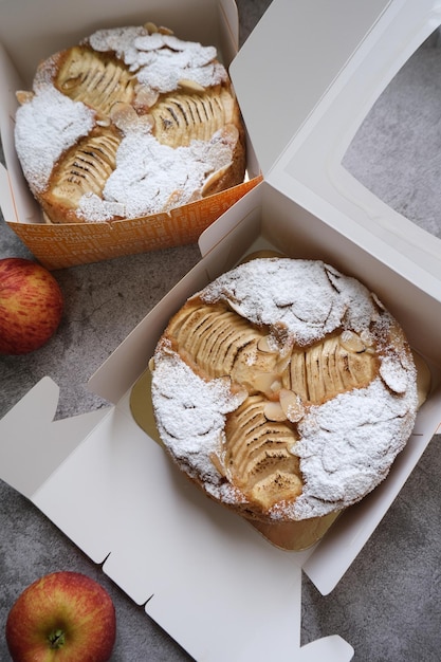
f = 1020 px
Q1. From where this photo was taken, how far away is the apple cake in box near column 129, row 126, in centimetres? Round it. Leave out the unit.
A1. 74

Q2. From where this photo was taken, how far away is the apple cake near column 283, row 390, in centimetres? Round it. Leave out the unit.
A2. 67

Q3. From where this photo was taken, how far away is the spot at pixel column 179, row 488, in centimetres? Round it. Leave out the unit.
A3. 74

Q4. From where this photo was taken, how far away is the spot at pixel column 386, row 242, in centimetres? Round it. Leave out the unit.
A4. 67

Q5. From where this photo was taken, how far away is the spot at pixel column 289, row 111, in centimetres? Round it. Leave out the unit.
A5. 67

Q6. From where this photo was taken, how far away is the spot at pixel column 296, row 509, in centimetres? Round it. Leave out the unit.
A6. 67

